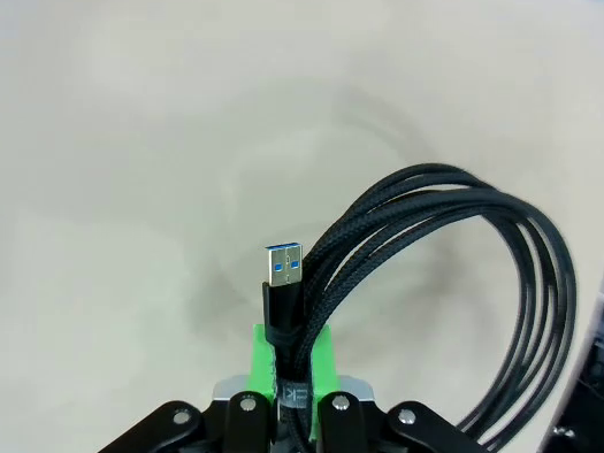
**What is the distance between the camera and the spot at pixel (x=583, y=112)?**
About 22.9 cm

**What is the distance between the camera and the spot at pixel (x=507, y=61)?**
About 21.5 cm

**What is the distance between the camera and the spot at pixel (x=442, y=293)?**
About 23.7 cm

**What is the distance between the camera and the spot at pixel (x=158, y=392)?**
About 22.4 cm

